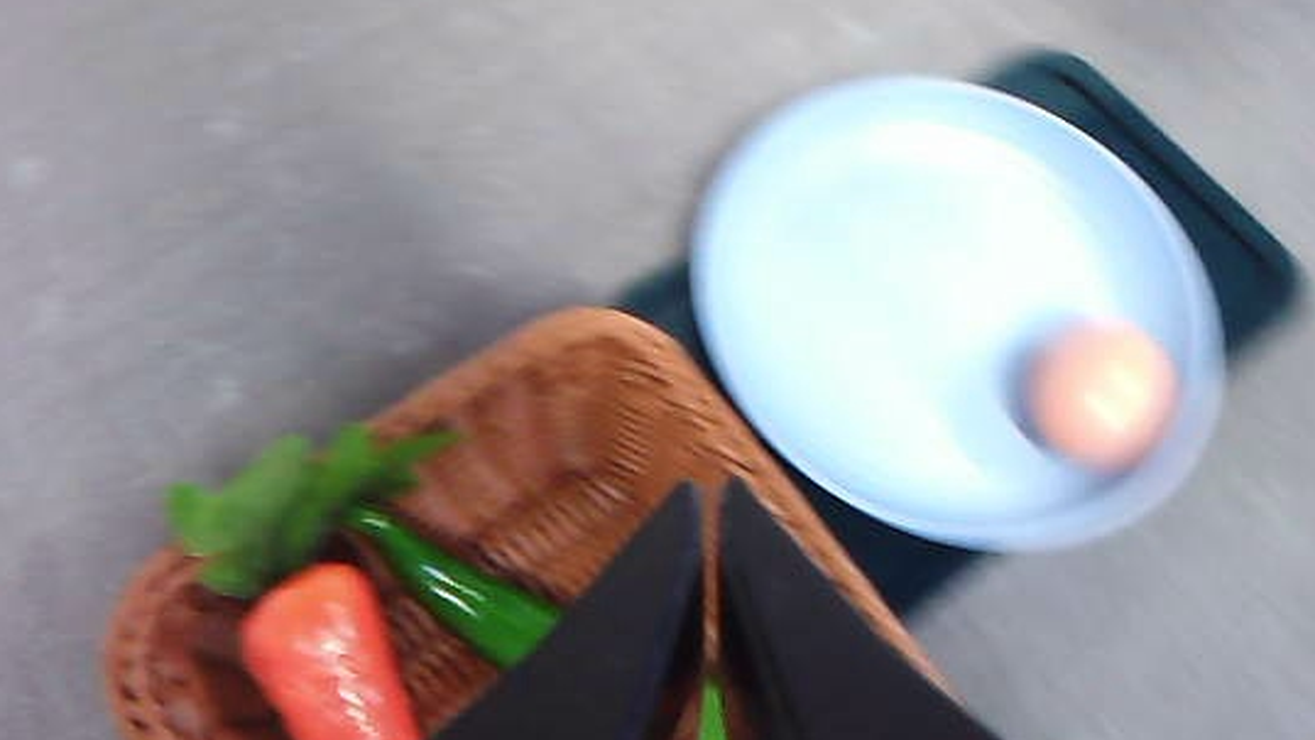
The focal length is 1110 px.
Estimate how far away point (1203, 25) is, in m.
0.571
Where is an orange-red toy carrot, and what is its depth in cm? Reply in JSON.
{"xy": [314, 635], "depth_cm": 32.6}
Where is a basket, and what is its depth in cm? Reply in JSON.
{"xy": [586, 415], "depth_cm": 40.6}
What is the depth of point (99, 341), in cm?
44.6
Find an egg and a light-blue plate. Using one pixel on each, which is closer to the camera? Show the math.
Egg: pixel (1103, 383), depth: about 42.1 cm
Light-blue plate: pixel (902, 231), depth: about 48.9 cm
Depths: 42.1 < 48.9
Answer: egg
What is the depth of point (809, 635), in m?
0.090
